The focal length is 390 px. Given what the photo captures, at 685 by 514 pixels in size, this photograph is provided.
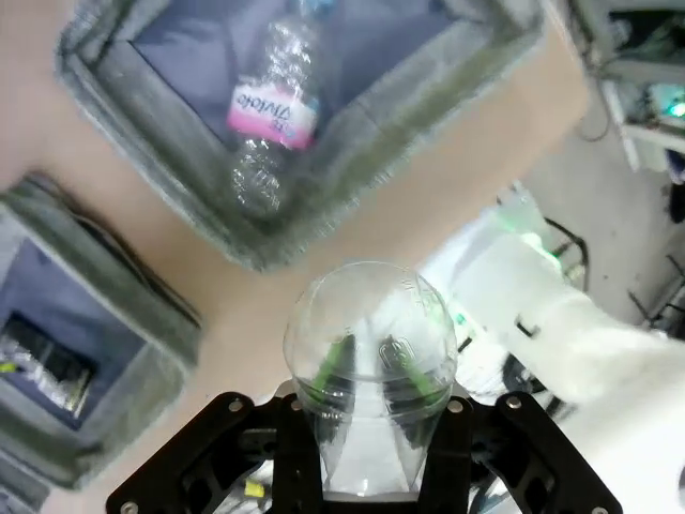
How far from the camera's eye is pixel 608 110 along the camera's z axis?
134.1 centimetres

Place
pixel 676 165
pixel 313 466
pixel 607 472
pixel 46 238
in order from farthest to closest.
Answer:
pixel 676 165 > pixel 607 472 > pixel 46 238 > pixel 313 466

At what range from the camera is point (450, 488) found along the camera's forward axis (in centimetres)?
8.0

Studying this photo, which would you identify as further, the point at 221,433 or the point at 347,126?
the point at 347,126

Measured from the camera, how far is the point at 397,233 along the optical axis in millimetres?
352

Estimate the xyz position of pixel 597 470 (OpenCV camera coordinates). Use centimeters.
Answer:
(21.4, 17.8, 25.0)

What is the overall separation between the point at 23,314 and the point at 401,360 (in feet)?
1.257

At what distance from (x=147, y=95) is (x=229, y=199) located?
0.104 meters

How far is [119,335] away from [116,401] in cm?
8.8

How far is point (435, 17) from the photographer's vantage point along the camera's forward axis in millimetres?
271

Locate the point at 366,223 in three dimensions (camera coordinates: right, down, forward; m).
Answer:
(0.016, -0.034, 0.341)

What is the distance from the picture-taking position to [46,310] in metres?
0.291

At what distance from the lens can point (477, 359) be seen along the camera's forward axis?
621mm

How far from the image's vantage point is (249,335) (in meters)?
0.359

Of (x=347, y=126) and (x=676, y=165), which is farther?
(x=676, y=165)

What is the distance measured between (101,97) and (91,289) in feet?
0.423

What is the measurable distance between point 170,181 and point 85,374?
0.234 meters

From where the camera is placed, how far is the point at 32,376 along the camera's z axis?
10.81 inches

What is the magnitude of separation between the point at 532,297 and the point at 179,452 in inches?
16.87

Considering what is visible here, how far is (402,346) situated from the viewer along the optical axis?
0.106 meters

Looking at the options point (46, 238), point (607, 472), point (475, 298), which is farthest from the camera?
point (475, 298)

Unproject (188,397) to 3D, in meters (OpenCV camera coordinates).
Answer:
(-0.169, 0.144, 0.373)

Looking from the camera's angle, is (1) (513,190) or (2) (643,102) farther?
(2) (643,102)
